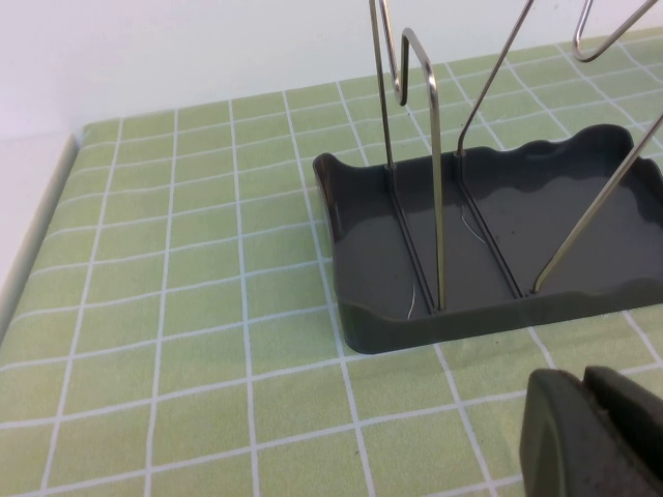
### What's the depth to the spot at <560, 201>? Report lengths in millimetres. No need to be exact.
About 402 millimeters

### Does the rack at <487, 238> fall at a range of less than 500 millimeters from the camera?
Yes

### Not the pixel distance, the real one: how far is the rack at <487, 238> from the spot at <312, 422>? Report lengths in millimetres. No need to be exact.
About 163 millimeters

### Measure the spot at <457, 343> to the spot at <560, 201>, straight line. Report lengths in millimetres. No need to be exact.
About 140 millimeters

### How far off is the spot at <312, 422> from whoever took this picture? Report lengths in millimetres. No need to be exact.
About 297 millimeters

